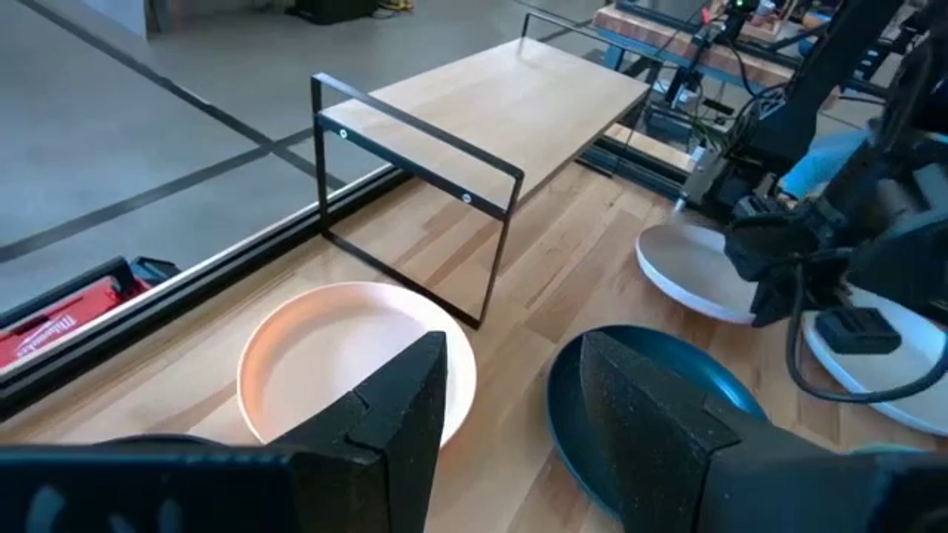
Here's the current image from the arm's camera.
**Question:** Would the NumPy slice img[:, :img.shape[1] // 2] include the part of the black plate at (653, 342)?
(a) yes
(b) no
**Answer:** b

**Question:** Which side of the black plate at (653, 342) would you tap to send it toward the middle of the picture, left or right?
(a) left
(b) right
**Answer:** b

